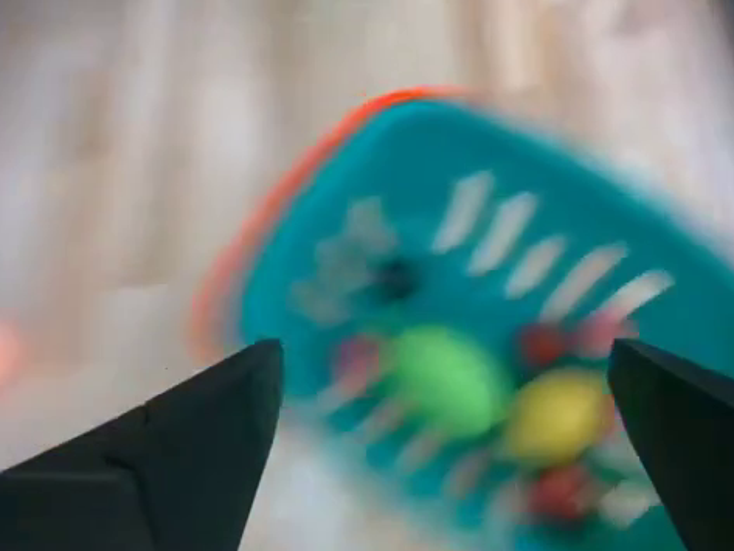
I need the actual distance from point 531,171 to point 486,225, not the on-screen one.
59mm

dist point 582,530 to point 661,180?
228mm

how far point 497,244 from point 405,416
115mm

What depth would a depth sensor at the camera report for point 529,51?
363mm

